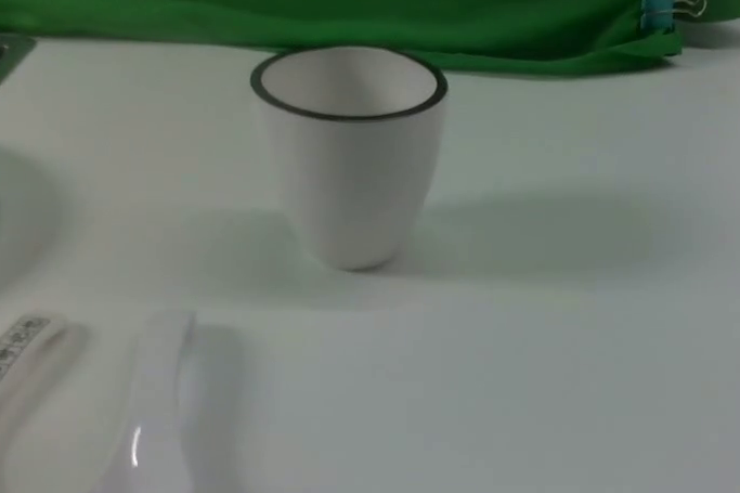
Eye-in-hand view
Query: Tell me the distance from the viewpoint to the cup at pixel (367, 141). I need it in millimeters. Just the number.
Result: 372
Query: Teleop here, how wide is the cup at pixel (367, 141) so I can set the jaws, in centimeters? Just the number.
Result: 6.9
